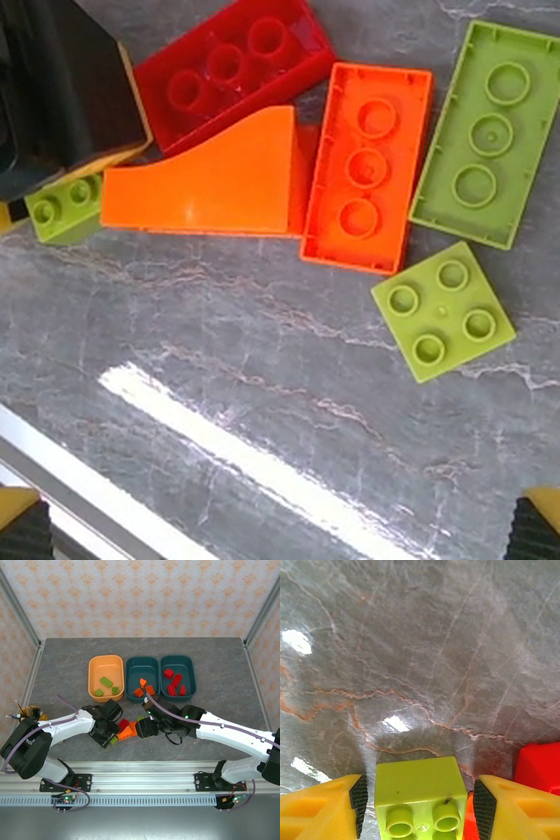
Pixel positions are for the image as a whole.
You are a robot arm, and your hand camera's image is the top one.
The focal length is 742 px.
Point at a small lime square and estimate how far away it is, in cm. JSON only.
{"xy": [443, 308], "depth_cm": 21.6}
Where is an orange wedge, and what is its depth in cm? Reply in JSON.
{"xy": [212, 184], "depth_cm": 22.8}
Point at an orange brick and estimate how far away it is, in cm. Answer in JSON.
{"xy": [367, 165], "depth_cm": 23.4}
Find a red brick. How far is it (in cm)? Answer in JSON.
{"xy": [231, 61], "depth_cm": 24.2}
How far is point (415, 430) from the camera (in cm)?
23.5
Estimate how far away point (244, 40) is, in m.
0.241
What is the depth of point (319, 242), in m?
0.236
